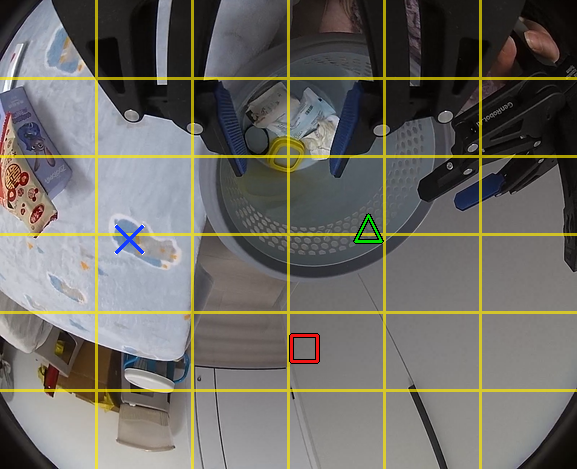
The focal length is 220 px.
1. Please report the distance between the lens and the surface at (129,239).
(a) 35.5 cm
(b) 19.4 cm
(b)
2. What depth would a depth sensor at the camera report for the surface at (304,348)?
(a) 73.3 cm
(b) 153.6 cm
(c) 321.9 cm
(a)
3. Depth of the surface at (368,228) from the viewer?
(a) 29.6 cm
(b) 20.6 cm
(a)
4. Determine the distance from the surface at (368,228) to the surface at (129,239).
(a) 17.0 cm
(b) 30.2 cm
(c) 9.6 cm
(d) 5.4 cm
(b)
